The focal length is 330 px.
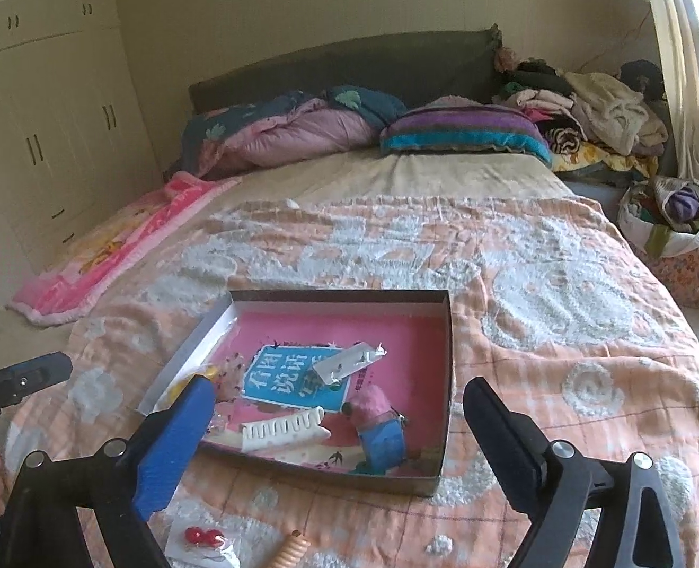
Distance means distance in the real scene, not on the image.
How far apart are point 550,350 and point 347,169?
910mm

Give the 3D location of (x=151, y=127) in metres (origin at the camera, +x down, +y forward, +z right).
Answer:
(-1.437, 2.292, -1.774)

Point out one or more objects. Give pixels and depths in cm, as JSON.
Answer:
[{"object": "white comb", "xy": [283, 427], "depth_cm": 24.4}]

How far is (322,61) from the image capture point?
1722 millimetres

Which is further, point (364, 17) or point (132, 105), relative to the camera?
point (132, 105)

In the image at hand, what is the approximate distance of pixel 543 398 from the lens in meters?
0.255

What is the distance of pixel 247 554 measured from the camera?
0.185 m

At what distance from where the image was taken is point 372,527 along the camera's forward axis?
0.197m

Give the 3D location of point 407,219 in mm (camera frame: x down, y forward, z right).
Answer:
(-127, 632, 116)

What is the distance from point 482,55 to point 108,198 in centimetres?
288.8

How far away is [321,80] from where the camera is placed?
5.812ft

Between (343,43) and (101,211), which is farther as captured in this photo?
(101,211)

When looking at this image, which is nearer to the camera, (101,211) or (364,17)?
(364,17)

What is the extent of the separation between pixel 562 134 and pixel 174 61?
2.773 m

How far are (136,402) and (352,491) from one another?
0.291 metres

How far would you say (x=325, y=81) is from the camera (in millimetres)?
1769

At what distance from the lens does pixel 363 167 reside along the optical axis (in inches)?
40.78

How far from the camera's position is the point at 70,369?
14.5 cm
